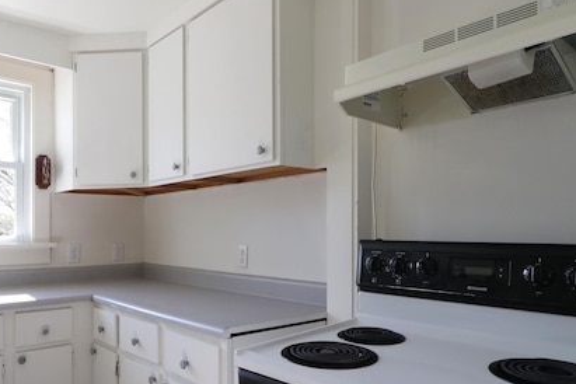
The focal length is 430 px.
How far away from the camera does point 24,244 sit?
232cm

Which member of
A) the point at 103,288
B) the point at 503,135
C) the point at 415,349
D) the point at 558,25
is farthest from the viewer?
the point at 103,288

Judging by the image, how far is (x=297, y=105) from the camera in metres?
1.67

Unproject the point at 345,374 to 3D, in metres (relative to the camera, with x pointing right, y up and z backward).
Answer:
(0.12, -0.39, -0.93)

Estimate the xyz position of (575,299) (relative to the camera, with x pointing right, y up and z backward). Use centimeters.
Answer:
(67, -26, -113)

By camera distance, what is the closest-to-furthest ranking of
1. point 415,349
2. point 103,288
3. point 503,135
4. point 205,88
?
point 415,349 < point 503,135 < point 205,88 < point 103,288

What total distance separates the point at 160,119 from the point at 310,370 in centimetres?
156

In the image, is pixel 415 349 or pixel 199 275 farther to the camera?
pixel 199 275

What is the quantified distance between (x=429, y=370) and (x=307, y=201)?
1010 millimetres

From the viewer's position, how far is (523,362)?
3.47 ft

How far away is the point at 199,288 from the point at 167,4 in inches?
57.0

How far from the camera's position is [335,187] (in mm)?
1623

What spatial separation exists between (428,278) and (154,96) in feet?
5.12

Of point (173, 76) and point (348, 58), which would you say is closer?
point (348, 58)

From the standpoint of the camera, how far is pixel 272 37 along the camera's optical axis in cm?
165

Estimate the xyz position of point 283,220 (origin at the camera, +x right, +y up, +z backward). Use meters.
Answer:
(-0.03, -0.13, -1.99)

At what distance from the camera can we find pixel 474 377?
96 cm

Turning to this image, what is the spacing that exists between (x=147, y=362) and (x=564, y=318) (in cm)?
138

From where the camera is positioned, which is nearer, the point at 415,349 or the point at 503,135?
the point at 415,349

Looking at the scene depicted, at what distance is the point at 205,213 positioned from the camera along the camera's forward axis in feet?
7.81

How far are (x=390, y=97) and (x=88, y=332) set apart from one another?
1.73 metres

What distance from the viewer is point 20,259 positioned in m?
2.30

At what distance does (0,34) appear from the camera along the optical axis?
2.21 metres
